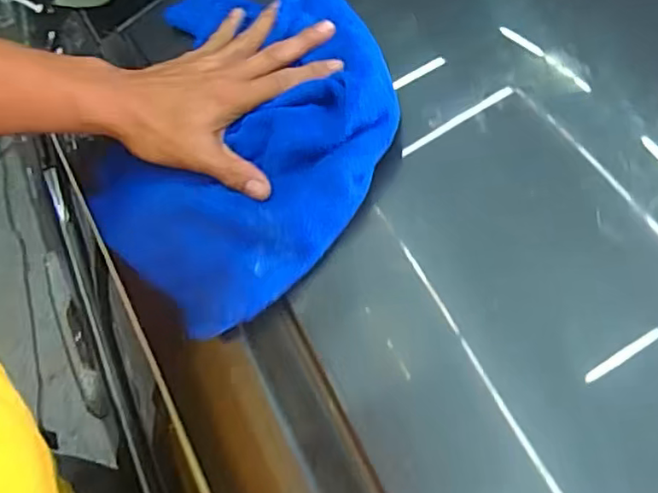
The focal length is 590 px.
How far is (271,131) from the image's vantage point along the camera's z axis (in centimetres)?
43.0

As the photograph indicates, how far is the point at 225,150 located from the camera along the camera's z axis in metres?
0.437

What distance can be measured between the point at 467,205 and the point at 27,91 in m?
1.022

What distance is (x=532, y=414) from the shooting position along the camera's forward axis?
121.5 cm

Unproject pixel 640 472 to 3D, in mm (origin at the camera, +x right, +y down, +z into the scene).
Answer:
(593, 429, 1097)

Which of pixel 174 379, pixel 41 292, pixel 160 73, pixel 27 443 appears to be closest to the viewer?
pixel 27 443

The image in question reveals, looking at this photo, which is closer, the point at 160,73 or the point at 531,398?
the point at 160,73

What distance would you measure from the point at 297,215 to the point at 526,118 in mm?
905

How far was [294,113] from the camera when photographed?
1.413ft

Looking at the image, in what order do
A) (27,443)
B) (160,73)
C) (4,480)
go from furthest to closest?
(160,73)
(27,443)
(4,480)

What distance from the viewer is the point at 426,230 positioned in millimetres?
1363

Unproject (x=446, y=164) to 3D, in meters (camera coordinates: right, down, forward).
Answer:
(0.259, -0.182, 1.263)

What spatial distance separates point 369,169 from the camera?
410 mm

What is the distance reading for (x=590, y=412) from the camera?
117.8 cm

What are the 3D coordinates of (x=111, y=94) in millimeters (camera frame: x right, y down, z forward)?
(-156, -111, 435)

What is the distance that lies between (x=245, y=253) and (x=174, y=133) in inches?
4.26

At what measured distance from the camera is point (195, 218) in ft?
1.402

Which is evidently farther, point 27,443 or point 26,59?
point 26,59

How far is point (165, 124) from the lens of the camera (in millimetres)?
437

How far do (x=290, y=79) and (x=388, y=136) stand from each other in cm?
9.4

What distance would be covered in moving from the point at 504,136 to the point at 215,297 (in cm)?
94.1

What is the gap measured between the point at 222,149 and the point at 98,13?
296 mm

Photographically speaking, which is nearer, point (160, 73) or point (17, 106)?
point (17, 106)
